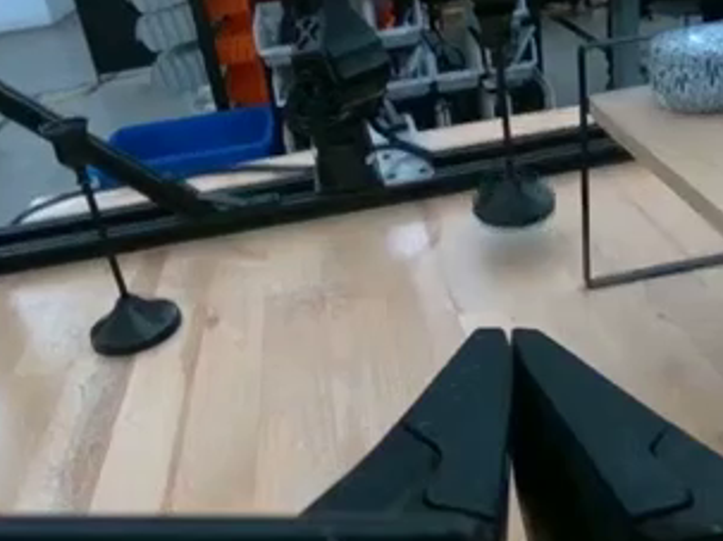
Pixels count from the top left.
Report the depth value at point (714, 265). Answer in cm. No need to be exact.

56 centimeters

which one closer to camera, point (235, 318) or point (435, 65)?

Point (235, 318)

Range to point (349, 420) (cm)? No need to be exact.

48 centimeters

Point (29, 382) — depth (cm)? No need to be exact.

58 centimeters

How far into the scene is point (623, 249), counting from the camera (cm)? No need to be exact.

60 centimeters

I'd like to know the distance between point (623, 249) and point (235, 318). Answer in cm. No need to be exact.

31 centimeters

